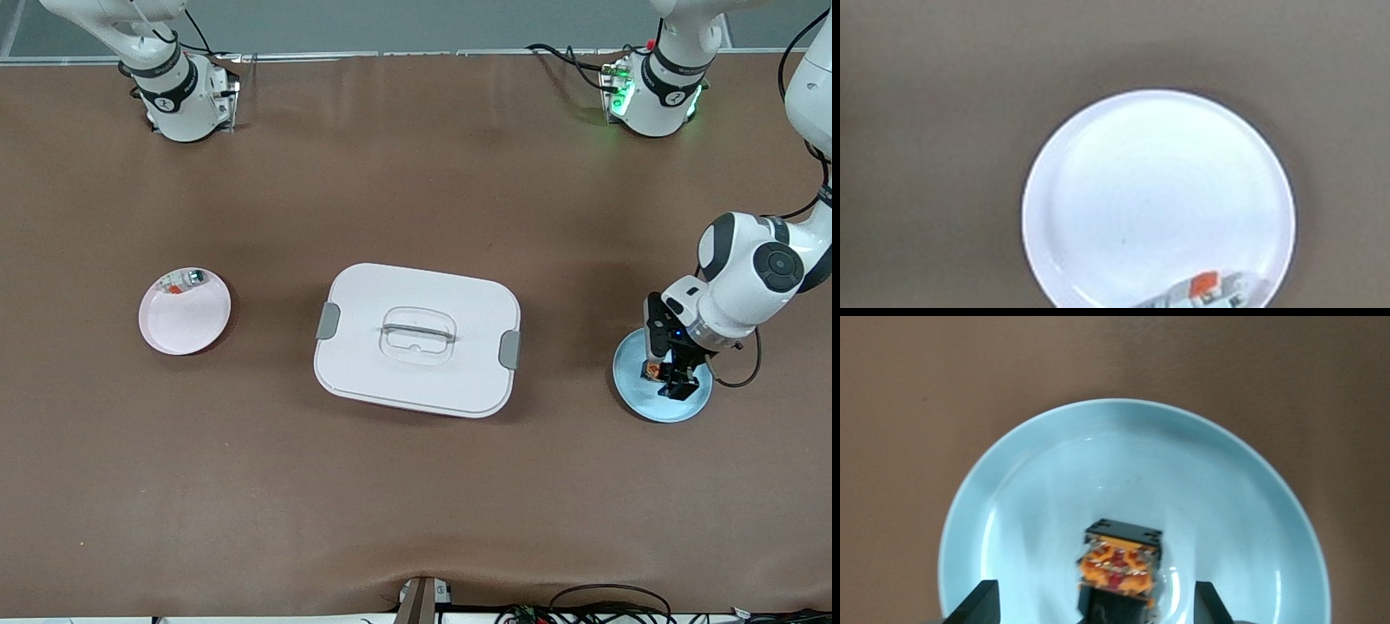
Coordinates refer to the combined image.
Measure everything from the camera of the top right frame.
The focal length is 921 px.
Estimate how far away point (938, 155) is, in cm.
63.3
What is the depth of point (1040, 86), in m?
0.622
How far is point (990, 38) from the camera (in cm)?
61.7
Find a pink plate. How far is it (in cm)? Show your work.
Position in the image: (1158, 202)
Endpoints: (1021, 223), (1296, 223)
Apparent size = 1296 − 1021 = 275 px
Real size ≈ 18.6 cm
Depth = focal length × real size / apparent size = 921 × 18.6 / 275 = 62.3 cm
